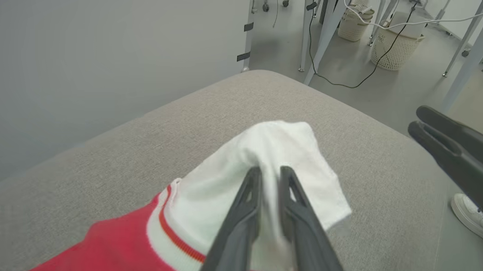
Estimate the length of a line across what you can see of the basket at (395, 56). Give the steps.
Real size ≈ 25.8 cm
Edge pixels: (393, 70), (399, 36)
Size in the image = √((399 - 393)² + (70 - 36)²) = 35 px
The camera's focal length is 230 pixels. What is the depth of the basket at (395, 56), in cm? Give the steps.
Depth = focal length × real size / size in the image = 230 × 25.8 / 35 = 169.5 cm
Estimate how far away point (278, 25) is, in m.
2.199
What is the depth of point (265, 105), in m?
0.474
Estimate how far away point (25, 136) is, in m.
0.415
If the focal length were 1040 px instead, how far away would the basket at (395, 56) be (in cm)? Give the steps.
Depth = focal length × real size / size in the image = 1040 × 25.8 / 35 = 766.6 cm
